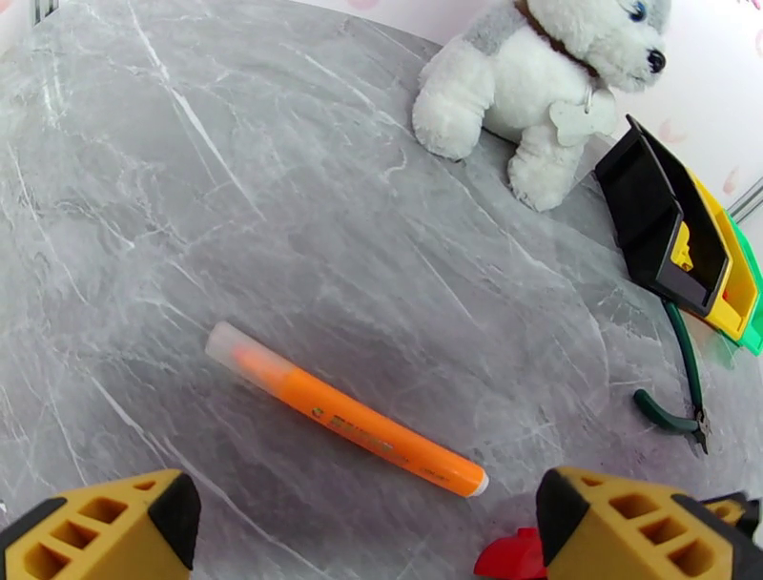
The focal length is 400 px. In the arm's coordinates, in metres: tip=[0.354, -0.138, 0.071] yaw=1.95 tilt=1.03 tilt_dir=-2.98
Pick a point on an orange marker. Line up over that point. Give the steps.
Orange marker: at (338, 411)
Where the gripper would land: (319, 497)
Offset right in the picture ≈ 0.003 m
Offset up in the picture ≈ 0.033 m
Picture right, in the arm's axes = (cos(yaw), sin(yaw)) = (cos(1.95), sin(1.95)) = (-0.370, 0.929)
Picture up, in the arm's axes = (-sin(yaw), cos(yaw)) = (-0.929, -0.370)
Move = offset right · picture right + offset up · picture up = 0.003 · (-0.370, 0.929) + 0.033 · (-0.929, -0.370) = (-0.032, -0.009) m
New position = tip + move = (0.354, -0.138) + (-0.032, -0.009) = (0.322, -0.147) m
Distance to move = √((-0.032)² + (-0.009)²) = 0.033 m
Lined up before the move (within 0.02 m)? 0.033 ≥ 0.02, so no
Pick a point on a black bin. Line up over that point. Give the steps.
Black bin: at (648, 186)
Where the gripper would land: (319, 497)
Offset right in the picture ≈ 0.265 m
Offset up in the picture ≈ 0.223 m
Picture right, in the arm's axes = (cos(yaw), sin(yaw)) = (cos(1.95), sin(1.95)) = (-0.370, 0.929)
Picture up, in the arm's axes = (-sin(yaw), cos(yaw)) = (-0.929, -0.370)
Move = offset right · picture right + offset up · picture up = 0.265 · (-0.370, 0.929) + 0.223 · (-0.929, -0.370) = (-0.305, 0.164) m
New position = tip + move = (0.354, -0.138) + (-0.305, 0.164) = (0.049, 0.026) m
Distance to move = √((-0.305)² + 0.164²) = 0.346 m
Lined up before the move (within 0.02 m)? 0.346 ≥ 0.02, so no
